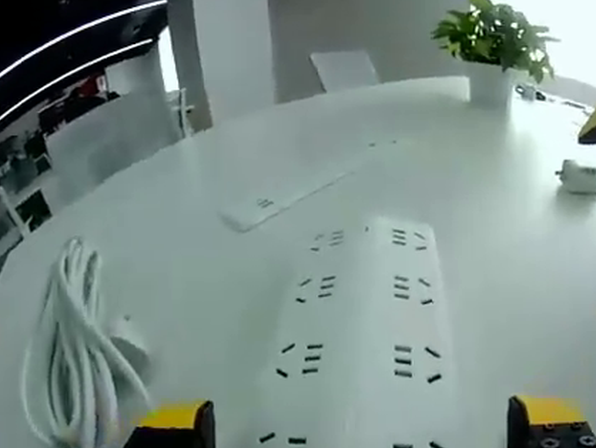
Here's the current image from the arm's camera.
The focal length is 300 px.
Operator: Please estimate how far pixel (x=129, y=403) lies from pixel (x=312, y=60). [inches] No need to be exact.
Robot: 52 in.
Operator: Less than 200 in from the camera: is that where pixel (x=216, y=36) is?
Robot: Yes.
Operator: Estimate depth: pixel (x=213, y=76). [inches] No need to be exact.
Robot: 87 in.
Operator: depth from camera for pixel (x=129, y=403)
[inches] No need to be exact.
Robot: 5 in.
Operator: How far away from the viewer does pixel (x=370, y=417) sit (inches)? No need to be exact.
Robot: 4 in.
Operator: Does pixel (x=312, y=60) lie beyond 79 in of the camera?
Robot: No.
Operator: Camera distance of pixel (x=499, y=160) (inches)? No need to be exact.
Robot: 13 in.
